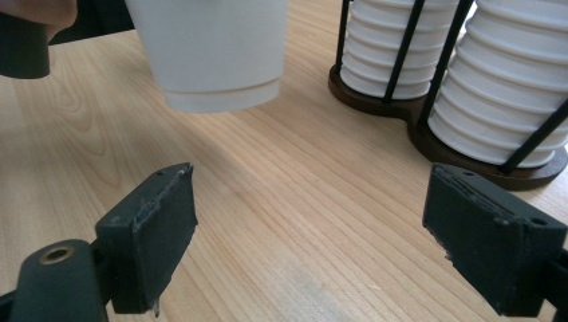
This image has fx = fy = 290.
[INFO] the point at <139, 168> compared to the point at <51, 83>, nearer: the point at <139, 168>
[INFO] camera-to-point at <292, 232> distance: 16.9 cm
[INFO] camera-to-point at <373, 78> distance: 24.9 cm
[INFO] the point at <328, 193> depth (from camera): 19.1 cm
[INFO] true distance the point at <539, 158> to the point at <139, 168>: 27.1 cm
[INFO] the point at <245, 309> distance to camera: 13.7 cm
